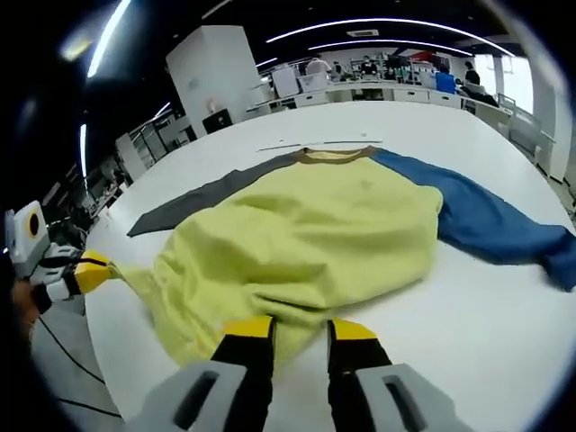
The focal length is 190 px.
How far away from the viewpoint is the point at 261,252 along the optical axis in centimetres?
13.9

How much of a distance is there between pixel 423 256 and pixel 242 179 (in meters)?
0.298

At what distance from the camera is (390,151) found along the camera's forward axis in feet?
0.884

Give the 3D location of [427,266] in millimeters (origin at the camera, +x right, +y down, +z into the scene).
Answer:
(99, 27, 120)

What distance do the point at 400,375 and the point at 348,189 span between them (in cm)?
17.6

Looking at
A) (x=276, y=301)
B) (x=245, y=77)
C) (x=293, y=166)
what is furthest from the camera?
(x=245, y=77)

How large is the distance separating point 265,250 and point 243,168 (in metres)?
0.285

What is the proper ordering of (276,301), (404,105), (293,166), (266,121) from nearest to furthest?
1. (276,301)
2. (293,166)
3. (404,105)
4. (266,121)

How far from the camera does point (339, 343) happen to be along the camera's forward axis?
7.9cm

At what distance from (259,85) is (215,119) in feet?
2.382

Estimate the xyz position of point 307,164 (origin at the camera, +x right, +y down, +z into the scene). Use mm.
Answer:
(14, -109, 291)

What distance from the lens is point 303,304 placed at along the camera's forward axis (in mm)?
119

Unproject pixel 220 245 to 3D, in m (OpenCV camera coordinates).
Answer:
(-0.060, 0.010, 0.140)

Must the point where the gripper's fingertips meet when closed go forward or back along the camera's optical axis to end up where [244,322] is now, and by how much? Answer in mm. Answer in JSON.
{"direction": "back", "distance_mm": 34}

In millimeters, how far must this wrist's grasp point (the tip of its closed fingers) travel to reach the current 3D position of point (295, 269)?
32

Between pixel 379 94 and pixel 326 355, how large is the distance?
15.981ft

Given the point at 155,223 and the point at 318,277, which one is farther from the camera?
the point at 155,223

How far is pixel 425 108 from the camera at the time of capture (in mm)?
500

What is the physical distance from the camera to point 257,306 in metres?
0.125

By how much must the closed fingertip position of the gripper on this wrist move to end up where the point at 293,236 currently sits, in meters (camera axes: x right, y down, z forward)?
(-0.015, -0.052, 0.023)

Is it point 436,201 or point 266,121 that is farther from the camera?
point 266,121

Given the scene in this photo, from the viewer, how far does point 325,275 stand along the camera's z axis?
127 millimetres

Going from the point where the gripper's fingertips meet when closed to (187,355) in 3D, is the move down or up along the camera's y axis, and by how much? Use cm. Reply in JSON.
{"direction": "down", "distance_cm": 3.9}

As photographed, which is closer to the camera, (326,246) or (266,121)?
(326,246)

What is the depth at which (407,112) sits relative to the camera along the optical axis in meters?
0.471

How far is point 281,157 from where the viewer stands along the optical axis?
0.341 metres

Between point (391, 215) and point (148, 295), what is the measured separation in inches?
9.19
